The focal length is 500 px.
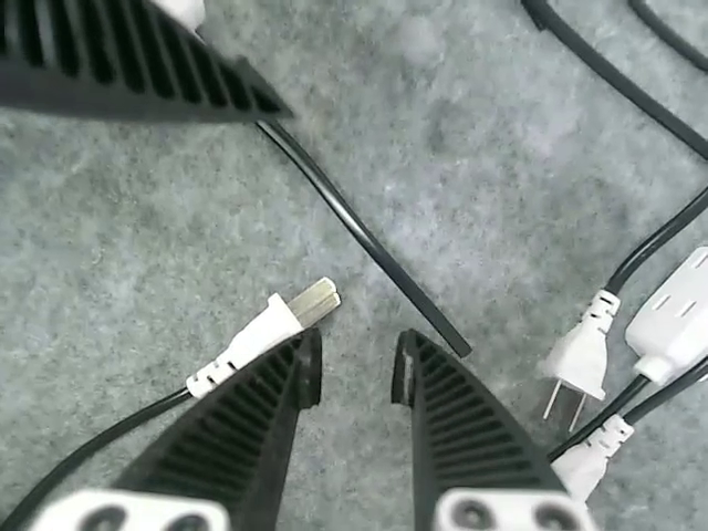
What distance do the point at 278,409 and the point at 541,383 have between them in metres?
0.117

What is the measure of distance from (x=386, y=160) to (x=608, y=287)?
3.71 inches

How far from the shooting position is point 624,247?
186 mm

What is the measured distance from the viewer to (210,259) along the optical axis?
160mm

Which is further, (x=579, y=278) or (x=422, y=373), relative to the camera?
(x=579, y=278)

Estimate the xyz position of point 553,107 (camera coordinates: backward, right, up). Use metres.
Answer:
(-0.178, 0.067, 0.056)

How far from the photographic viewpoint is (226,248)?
160mm

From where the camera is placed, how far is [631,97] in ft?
0.595

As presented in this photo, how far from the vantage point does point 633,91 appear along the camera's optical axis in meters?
0.181

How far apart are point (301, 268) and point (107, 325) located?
6.2cm

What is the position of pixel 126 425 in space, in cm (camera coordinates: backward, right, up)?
(-15.8, -7.5, -5.0)

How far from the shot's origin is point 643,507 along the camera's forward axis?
0.634 ft

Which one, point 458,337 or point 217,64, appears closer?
point 217,64

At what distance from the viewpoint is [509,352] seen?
7.08 inches

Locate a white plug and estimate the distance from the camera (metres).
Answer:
(264,328), 0.155 metres

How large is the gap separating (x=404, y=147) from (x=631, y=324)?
0.108 meters

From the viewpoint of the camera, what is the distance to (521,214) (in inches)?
7.01

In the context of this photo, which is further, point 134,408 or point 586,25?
point 586,25
